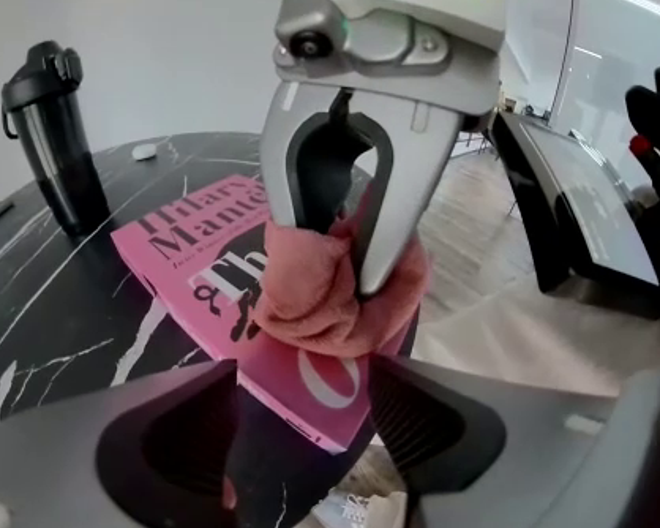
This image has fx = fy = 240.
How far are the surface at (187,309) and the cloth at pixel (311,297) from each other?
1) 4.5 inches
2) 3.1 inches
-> 2)
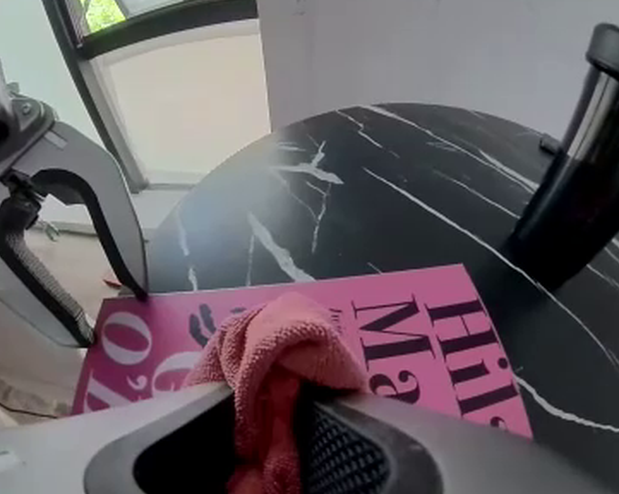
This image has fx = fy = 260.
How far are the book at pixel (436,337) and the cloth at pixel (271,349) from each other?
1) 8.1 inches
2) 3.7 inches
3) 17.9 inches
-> 2)
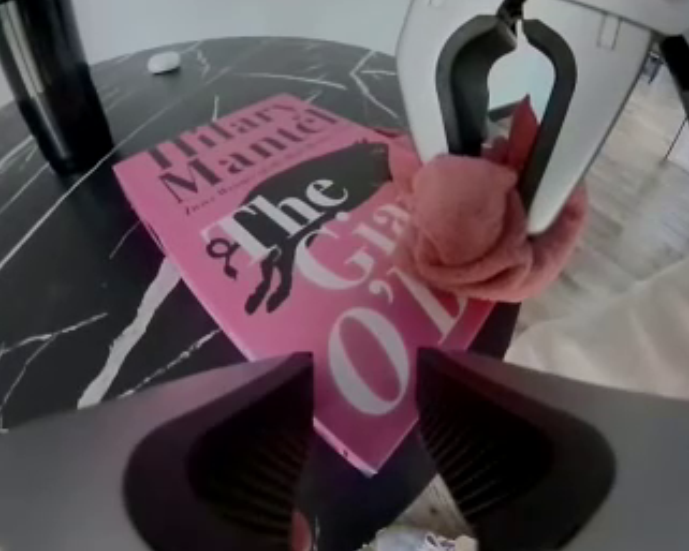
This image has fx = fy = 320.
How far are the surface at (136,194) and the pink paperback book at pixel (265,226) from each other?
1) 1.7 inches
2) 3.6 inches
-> 2)
